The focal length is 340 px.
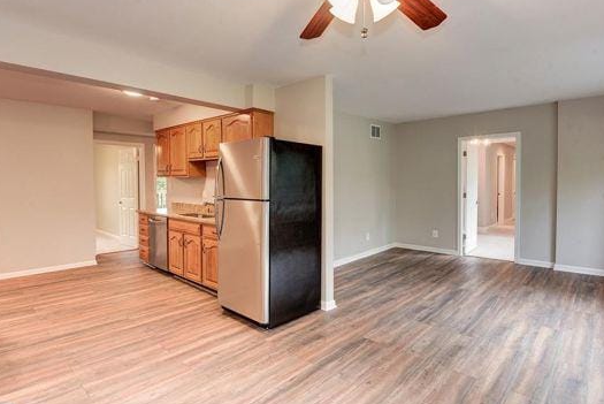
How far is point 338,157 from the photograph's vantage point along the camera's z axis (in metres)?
5.32

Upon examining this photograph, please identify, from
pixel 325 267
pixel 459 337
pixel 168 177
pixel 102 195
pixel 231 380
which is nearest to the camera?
pixel 231 380

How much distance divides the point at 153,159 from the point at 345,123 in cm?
393

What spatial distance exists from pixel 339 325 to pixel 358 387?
37.8 inches

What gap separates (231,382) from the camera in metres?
2.32

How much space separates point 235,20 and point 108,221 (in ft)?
24.3

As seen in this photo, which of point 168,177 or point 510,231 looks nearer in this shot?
point 168,177

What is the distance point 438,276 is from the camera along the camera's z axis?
4.80 m

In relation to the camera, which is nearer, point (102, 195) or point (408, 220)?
point (408, 220)

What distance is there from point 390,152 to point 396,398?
502cm

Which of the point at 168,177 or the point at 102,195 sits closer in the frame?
the point at 168,177

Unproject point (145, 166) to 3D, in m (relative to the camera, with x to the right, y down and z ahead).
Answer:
(-3.12, -0.72, 6.64)

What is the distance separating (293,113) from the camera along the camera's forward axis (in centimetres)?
381

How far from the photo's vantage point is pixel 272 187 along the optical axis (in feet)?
10.00

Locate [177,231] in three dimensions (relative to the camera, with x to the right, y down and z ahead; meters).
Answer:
(-1.69, 0.40, 4.57)

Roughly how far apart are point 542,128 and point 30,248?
25.3 feet

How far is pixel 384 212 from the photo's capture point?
6.46 meters

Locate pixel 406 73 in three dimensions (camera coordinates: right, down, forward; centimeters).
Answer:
(109, -135, 350)

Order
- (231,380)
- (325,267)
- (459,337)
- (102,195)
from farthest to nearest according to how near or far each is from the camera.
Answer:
(102,195), (325,267), (459,337), (231,380)

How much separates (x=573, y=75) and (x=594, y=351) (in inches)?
110

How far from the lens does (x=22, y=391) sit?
85.9 inches

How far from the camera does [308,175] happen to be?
3.39 metres

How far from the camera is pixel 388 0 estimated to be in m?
1.43
